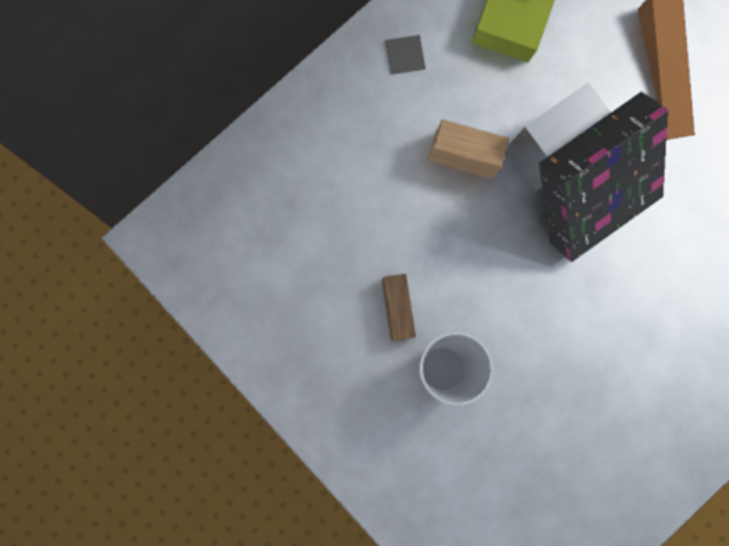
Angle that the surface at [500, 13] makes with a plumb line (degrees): 90 degrees
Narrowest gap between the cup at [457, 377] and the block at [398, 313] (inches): 0.9 inches
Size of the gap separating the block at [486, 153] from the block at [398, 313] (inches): 6.5 inches
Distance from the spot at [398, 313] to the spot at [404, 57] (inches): 14.4 inches
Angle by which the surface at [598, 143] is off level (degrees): 32 degrees
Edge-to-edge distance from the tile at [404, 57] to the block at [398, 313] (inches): 11.3 inches
